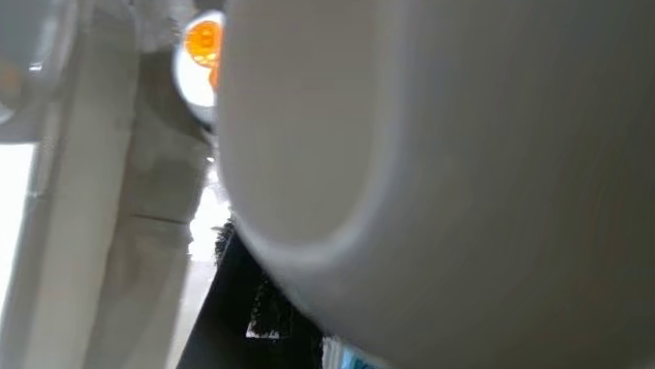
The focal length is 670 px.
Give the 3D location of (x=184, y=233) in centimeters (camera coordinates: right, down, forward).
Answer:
(-15.4, 5.1, 70.7)

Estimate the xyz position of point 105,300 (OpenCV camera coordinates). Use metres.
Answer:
(-0.236, 0.122, 0.700)

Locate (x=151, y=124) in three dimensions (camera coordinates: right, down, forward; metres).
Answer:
(-0.193, -0.066, 0.721)

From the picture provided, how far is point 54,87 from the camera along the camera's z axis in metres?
0.296

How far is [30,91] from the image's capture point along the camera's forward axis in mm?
284

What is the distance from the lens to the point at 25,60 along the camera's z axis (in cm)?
26.7

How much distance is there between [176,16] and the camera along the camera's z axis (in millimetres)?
675

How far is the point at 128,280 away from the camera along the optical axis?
0.700 meters

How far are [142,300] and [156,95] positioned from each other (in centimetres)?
22.1

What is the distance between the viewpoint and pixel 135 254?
0.704 m

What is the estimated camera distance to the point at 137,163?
712 millimetres

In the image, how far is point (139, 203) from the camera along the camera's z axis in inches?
27.91

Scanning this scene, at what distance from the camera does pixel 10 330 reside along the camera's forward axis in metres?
0.305
